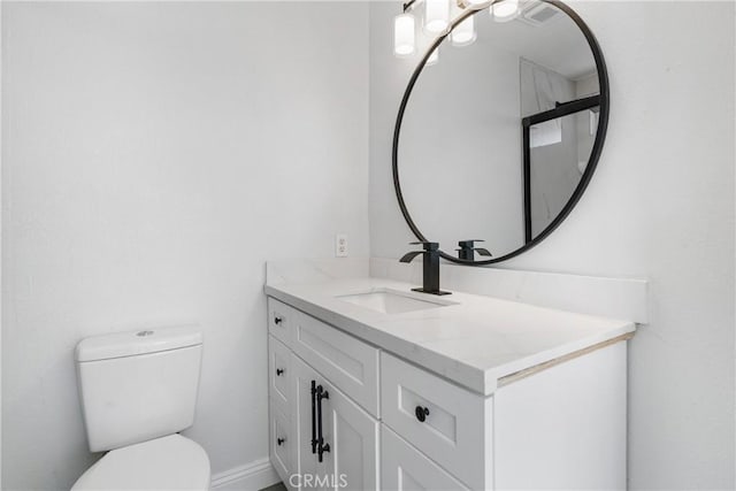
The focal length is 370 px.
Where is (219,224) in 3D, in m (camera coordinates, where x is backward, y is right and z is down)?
(-1.50, -0.61, -0.08)

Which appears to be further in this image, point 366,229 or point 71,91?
point 366,229

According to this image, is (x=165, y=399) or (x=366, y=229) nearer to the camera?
(x=165, y=399)

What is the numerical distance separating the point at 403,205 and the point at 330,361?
2.67ft

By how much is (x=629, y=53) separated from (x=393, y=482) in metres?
1.18

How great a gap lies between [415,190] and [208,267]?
3.03 ft

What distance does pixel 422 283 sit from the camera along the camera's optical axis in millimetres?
1468

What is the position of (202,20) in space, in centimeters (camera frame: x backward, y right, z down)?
(-147, -66, -90)

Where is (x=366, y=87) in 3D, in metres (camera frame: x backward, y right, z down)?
(-1.90, -0.01, -0.81)

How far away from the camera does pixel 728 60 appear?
0.77m

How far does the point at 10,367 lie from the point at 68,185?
0.61 metres

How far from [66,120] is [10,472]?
1165mm

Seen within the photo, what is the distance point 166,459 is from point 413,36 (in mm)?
1739

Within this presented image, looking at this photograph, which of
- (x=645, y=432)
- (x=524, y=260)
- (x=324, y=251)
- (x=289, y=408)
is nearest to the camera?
(x=645, y=432)

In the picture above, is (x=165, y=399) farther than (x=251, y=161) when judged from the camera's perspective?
No

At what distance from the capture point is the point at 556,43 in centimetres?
108

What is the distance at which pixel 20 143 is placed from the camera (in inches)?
46.3

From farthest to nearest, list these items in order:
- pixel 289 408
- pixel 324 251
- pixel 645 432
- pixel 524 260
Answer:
pixel 324 251 > pixel 289 408 > pixel 524 260 > pixel 645 432

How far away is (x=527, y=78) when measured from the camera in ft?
3.79

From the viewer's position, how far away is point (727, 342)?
776 millimetres

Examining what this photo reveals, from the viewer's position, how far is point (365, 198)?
1.89m

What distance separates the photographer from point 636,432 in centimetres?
92

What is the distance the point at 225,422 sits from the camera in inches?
60.4
